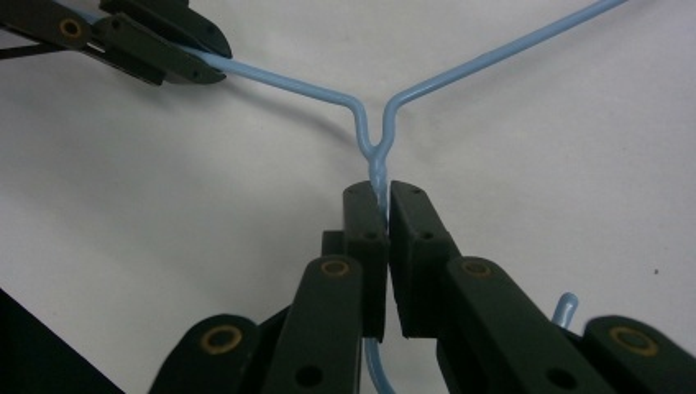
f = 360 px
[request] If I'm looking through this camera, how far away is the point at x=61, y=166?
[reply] around 150 millimeters
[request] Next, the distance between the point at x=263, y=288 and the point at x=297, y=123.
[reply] around 69 millimeters
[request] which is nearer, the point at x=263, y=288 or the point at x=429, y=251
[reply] the point at x=429, y=251
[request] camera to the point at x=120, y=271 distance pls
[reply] around 149 millimeters
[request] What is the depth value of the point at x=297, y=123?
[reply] around 146 millimeters
